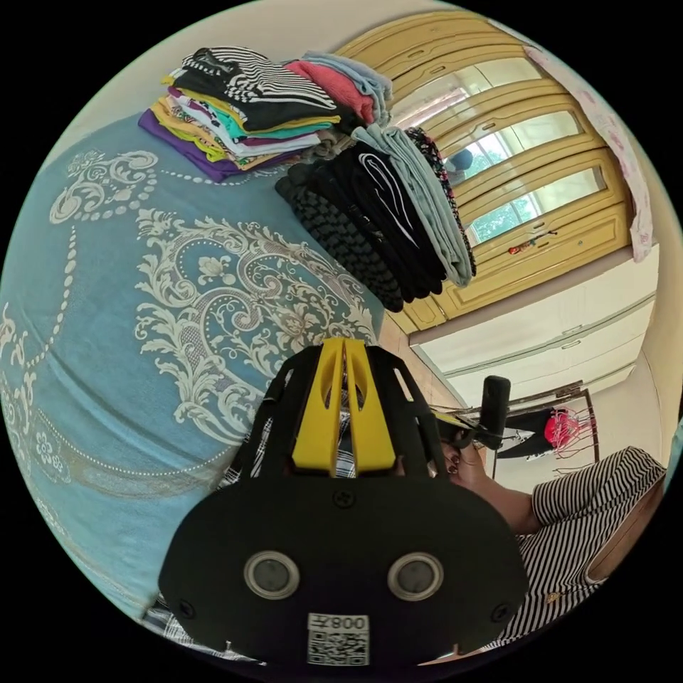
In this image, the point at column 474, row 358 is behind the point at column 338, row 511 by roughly 1.893 m.
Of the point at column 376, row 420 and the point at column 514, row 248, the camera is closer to the point at column 376, row 420.
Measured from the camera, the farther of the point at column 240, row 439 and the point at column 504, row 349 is the point at column 504, row 349.
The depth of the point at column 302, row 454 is 0.064 m.
